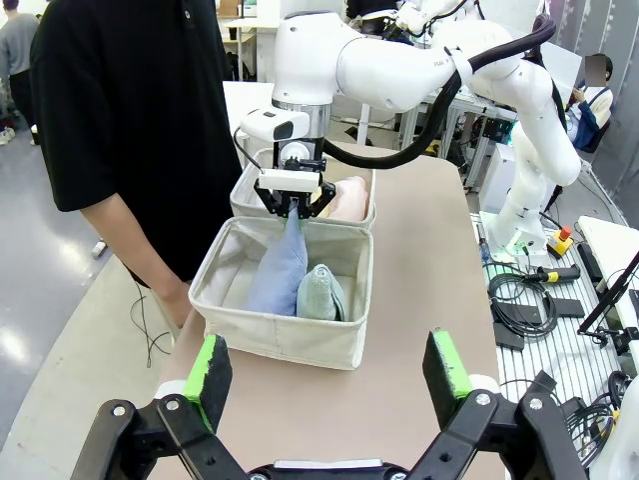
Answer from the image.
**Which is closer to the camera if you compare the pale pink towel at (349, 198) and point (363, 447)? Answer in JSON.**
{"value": "point (363, 447)"}

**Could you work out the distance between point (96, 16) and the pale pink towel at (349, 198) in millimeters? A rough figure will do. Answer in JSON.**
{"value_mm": 601}

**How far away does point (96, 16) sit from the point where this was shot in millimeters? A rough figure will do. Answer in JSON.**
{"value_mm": 383}

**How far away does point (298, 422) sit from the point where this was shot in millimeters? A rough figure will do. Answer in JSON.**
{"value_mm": 519}

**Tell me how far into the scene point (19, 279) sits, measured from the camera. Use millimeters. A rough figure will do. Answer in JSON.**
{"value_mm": 1694}

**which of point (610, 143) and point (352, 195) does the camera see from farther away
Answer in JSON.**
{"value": "point (610, 143)"}

